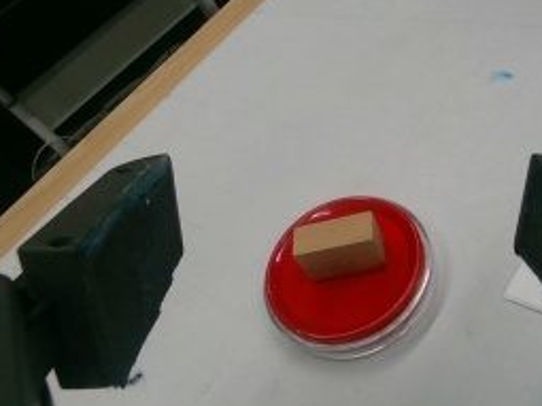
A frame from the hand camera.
Jaw opening for the small tan wooden block at (339,247), in mm? Tell me briefly.
Answer: Approximately 26mm.
Could you tell me the width of the red ink dish at (343,315), in mm? Tell me briefly.
Answer: Around 77mm, I'd say.
Quick question, how long is the small tan wooden block at (339,247), in mm? Tell me briefly.
Answer: Somewhere around 37mm.
What's the distance to the small tan wooden block at (339,247) from the camera position, in mm? Tell me briefly.
Answer: Looks like 189mm.
distance from camera to the red ink dish at (343,315), in mm? Tell me briefly.
Answer: It's about 196mm away.
distance from the red ink dish at (343,315) to the small tan wooden block at (339,247), in mm? Tell me briefly.
Answer: Around 30mm.
